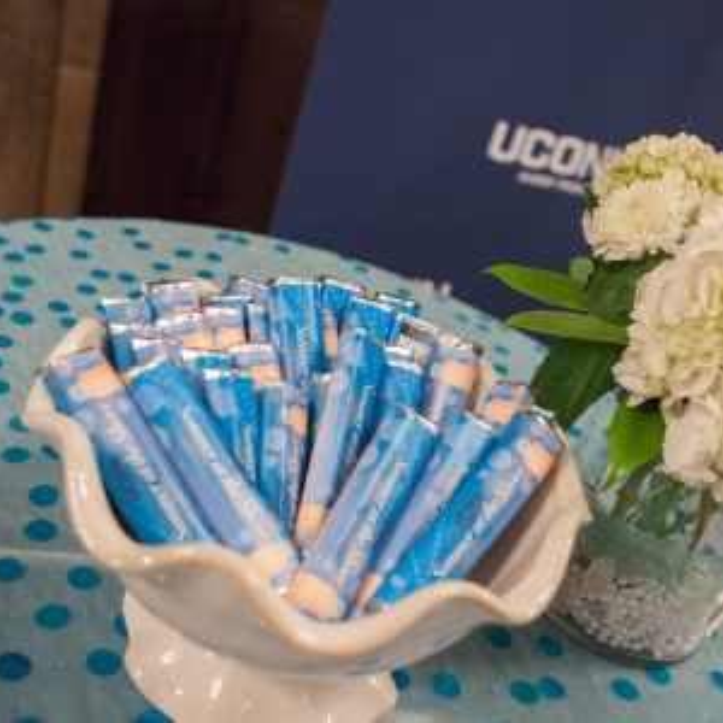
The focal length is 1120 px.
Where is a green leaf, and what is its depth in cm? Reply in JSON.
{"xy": [569, 326], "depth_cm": 63.7}
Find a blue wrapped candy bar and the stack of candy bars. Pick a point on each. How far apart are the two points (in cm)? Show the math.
Blue wrapped candy bar: pixel (210, 468), depth ≈ 51.7 cm
Stack of candy bars: pixel (304, 437), depth ≈ 56.6 cm
Gap across the image ≈ 4.0 cm
Depth gap = 56.6 − 51.7 = 4.9 cm
Total distance = √(gap across the image² + depth gap²) = √(4.0² + 4.9²) = 6.3 cm
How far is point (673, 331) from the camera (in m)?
0.563
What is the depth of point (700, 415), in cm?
55.6
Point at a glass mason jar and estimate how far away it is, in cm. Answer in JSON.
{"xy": [661, 567], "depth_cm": 67.3}
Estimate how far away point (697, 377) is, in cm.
55.9
